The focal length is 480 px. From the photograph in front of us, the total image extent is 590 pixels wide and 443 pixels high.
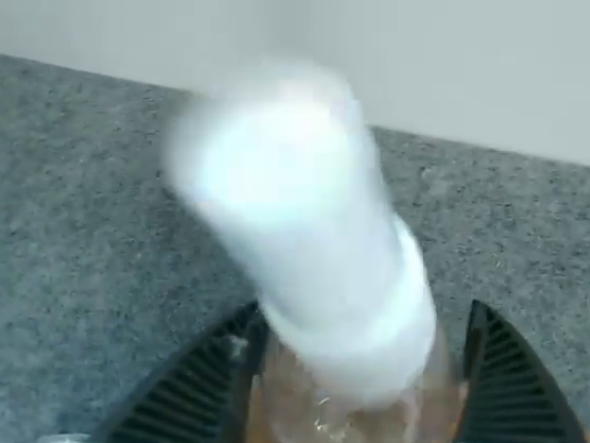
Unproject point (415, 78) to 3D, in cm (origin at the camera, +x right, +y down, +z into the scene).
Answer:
(6.2, -7.4, 24.2)

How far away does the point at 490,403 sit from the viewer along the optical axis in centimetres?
8.5

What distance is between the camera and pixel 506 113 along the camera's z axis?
9.42 inches

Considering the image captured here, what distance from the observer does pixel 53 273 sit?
0.235 m

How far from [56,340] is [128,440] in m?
0.157

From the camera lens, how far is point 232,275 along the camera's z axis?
22.5 cm

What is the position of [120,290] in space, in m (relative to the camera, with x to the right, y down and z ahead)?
(-0.080, 0.032, 0.226)

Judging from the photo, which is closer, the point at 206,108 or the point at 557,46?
the point at 557,46

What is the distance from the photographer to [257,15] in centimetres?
24.8

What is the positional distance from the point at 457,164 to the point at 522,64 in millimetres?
56

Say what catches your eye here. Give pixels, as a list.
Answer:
- clear bottle (339, 415)

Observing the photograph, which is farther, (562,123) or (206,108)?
(206,108)

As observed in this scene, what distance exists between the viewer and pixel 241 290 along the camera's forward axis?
220 mm

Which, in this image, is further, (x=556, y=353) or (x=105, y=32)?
(x=105, y=32)

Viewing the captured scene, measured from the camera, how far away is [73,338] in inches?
8.47

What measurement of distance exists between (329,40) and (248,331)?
0.184 meters

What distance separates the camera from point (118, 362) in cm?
20.7

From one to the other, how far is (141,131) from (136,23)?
0.199 feet
